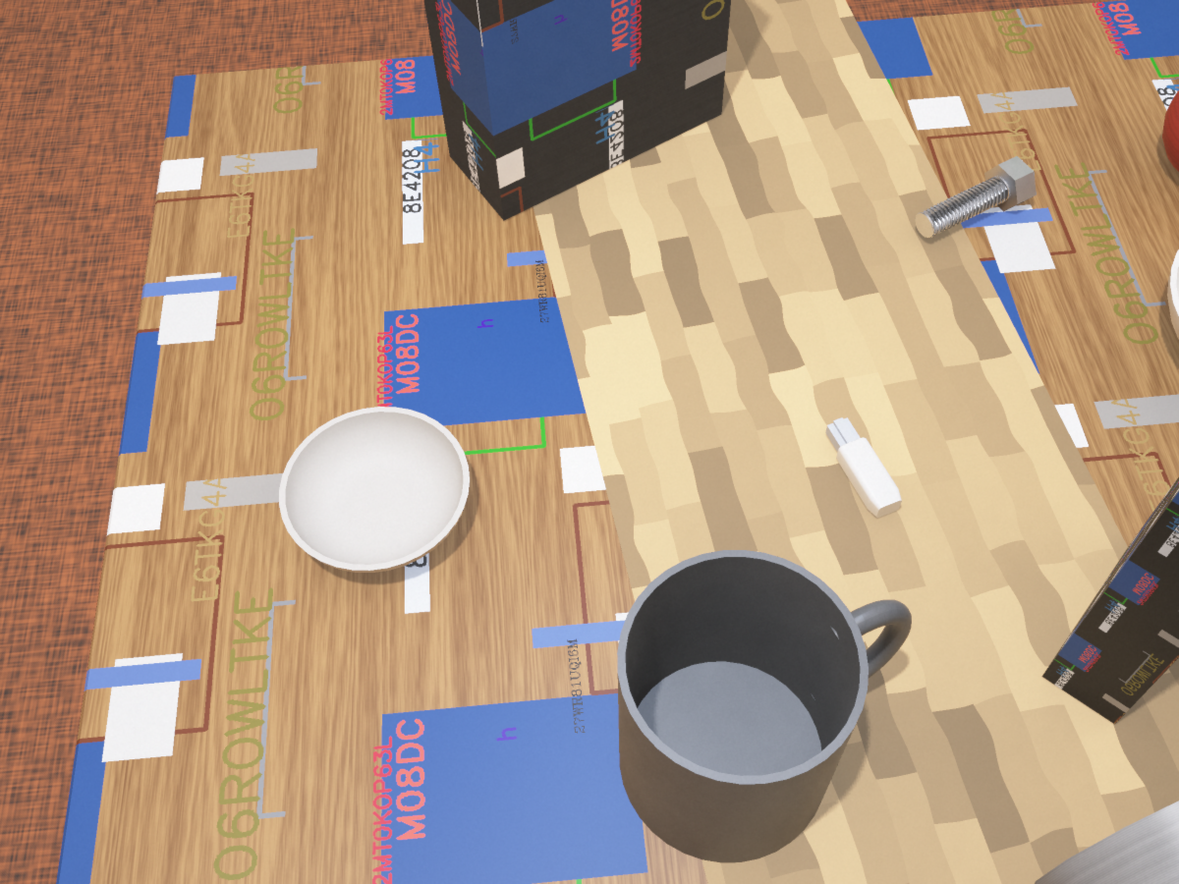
| the bowl at 374,489 distance from lens | 0.61 metres |
| the bolt at 981,197 vs the mug at 742,698 nearer camera | the mug |
| spatial distance the mug at 742,698 to the spot at 672,808 | 0.09 metres |
